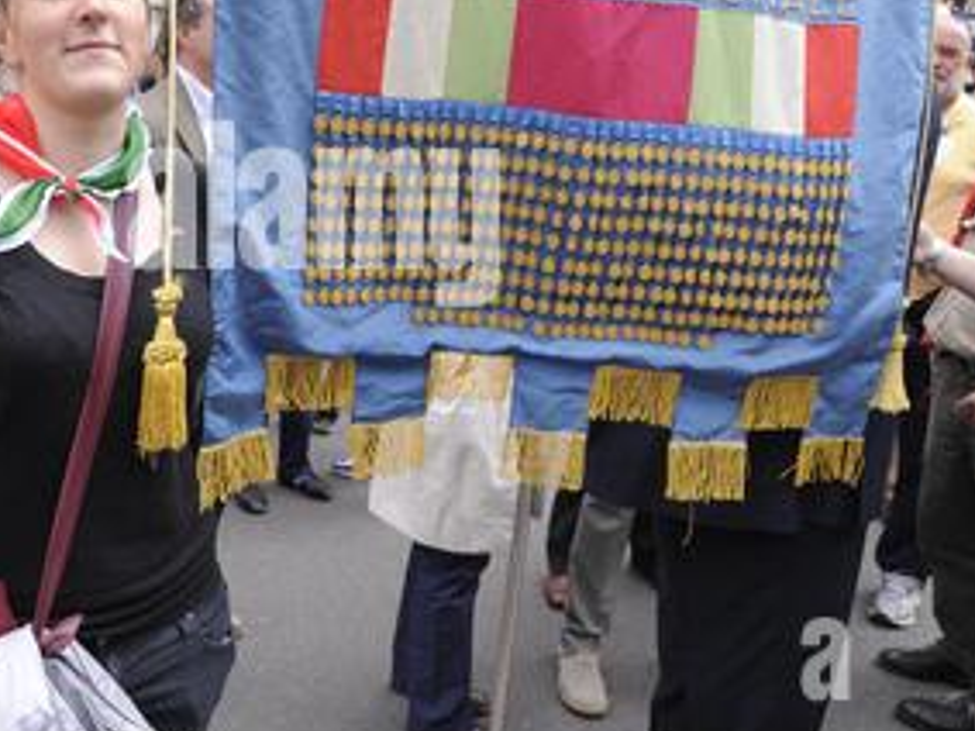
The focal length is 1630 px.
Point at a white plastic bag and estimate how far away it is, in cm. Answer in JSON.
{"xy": [12, 698], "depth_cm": 179.7}
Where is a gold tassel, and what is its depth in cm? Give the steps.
Pixel: (163, 377)
Edge pixels: (160, 449), (170, 281)
Apparent span = sqrt((170 - 160)**2 + (449 - 281)**2) = 168 px
Physical span ~ 19.8 cm
Distance from the camera = focal length * physical span / apparent span = 1630 * 19.8 / 168 = 192.1 cm
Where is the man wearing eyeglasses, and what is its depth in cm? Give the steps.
Pixel: (938, 215)
Edge pixels: (890, 622), (966, 29)
Apparent span = sqrt((966 - 890)**2 + (622 - 29)**2) = 598 px
Physical span ~ 150.0 cm
Distance from the camera = focal length * physical span / apparent span = 1630 * 150.0 / 598 = 408.9 cm
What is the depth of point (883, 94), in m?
2.067
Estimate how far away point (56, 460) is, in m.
1.946
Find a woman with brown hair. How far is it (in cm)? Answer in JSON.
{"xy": [5, 346], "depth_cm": 188.6}
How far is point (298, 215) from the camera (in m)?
2.032
